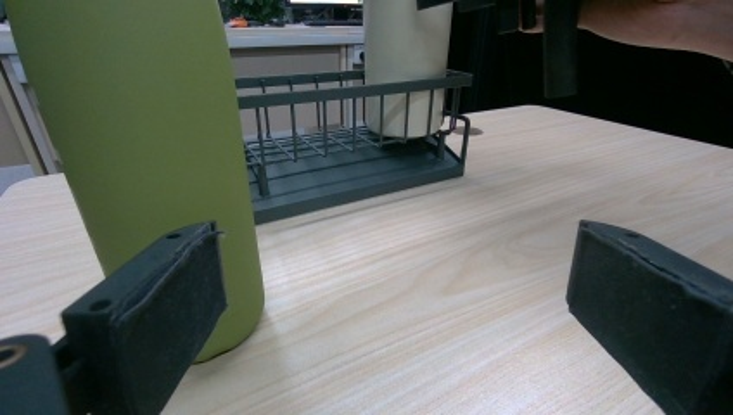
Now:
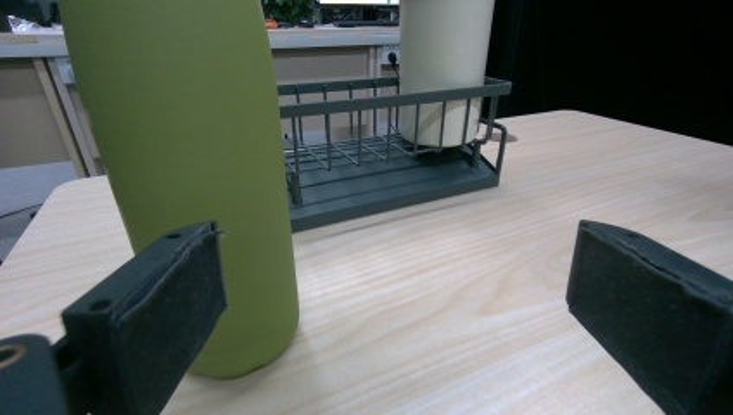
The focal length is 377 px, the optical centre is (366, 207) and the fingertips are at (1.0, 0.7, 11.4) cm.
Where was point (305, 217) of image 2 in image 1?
[271, 208]
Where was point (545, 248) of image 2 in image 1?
[506, 231]
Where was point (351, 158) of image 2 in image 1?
[318, 149]
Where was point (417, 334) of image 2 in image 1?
[381, 315]
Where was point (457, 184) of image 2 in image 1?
[423, 174]
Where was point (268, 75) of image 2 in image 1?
[226, 67]
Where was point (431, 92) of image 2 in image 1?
[394, 83]
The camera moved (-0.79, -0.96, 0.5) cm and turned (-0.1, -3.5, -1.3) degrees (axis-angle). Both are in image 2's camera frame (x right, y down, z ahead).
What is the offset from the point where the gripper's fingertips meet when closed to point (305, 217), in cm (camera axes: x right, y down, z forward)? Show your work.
Match in image 1: (271, 208)
Lens distortion: small
With the camera's turn undone = (271, 208) rotated by (0.1, 3.5, 1.3) degrees = (295, 205)
Disparity in y = 205 - 217 = -12 px
Pixels from centre = 205 - 207 = -2 px
Depth = (focal length · move down - pixels from centre · move ahead) / disparity = (377 · (-0.96) - (-2) · 0.5) / (-12) = (-361.92 - (-1)) / (-12) = -360.92 / (-12) = 30.1 cm
Right of the camera = (x - centre x) · depth / focal length = (305 - 366) · 30.1 / 377 = -4.9 cm
Down from the camera = (y - centre y) · depth / focal length = (217 - 207) · 30.1 / 377 = 0.8 cm
From the fingertips = (right, down, depth) - fingertips = (-4.9, 0.8, 30.1) - (1.0, 0.7, 11.4) = (-5.9, 0.1, 18.7) cm
Is that point where the fingertips would close? no
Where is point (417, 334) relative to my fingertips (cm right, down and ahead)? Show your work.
Match in image 1: (381, 315)
Lens distortion: small
With the camera's turn undone = (381, 315) rotated by (0.1, 3.5, 1.3) degrees = (402, 315)
Disparity in y = 315 - 334 = -19 px
Pixels from centre = 315 - 207 = 108 px
Depth = (focal length · move down - pixels from centre · move ahead) / disparity = (377 · (-0.96) - 108 · 0.5) / (-19) = (-361.92 - 54) / (-19) = -415.92 / (-19) = 21.9 cm
Right of the camera = (x - centre x) · depth / focal length = (417 - 366) · 21.9 / 377 = 3.0 cm
Down from the camera = (y - centre y) · depth / focal length = (334 - 207) · 21.9 / 377 = 7.4 cm
From the fingertips = (right, down, depth) - fingertips = (3.0, 7.4, 21.9) - (1.0, 0.7, 11.4) = (2.0, 6.7, 10.5) cm
Is that point where the fingertips would close? no
